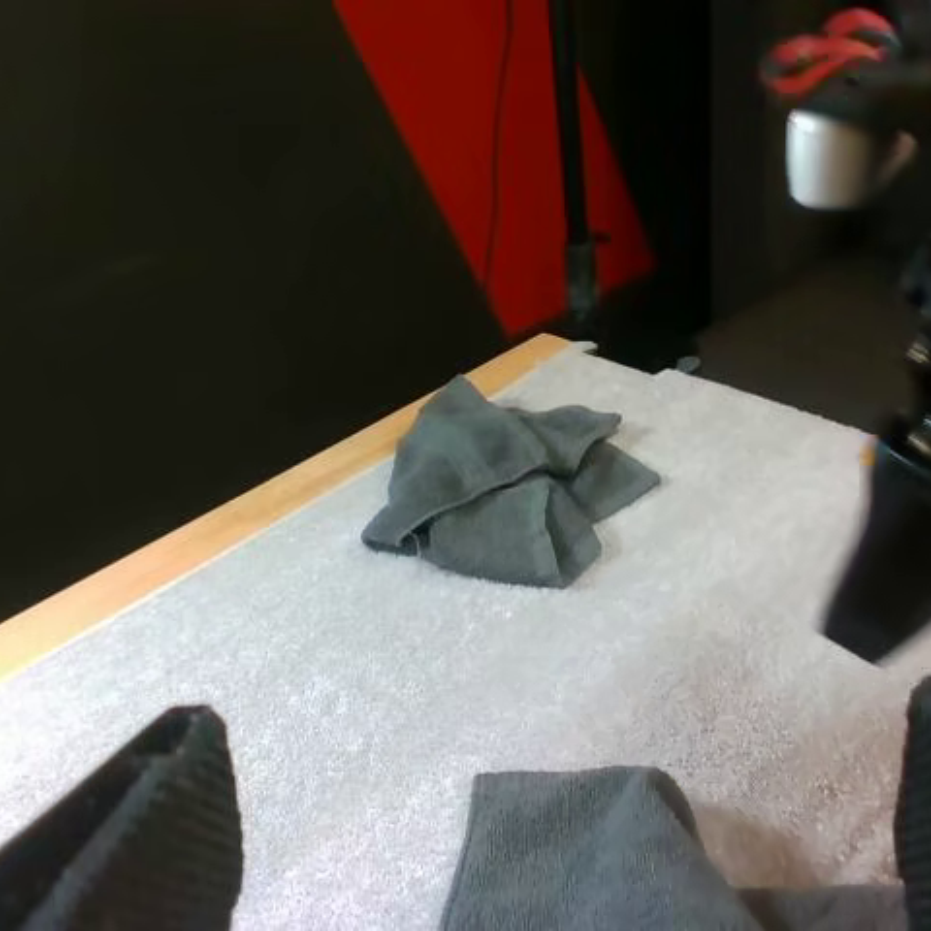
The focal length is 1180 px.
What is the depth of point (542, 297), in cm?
172.2
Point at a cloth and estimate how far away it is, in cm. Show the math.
Pixel: (497, 489)
Endpoints: (397, 459), (612, 511)
Apparent size = sqrt((612 - 397)^2 + (511 - 459)^2) = 221 px
Actual size: about 14.9 cm
Distance from the camera = focal length * actual size / apparent size = 1180 * 14.9 / 221 = 79.6 cm
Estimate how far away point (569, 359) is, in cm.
94.0
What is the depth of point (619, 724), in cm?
58.8
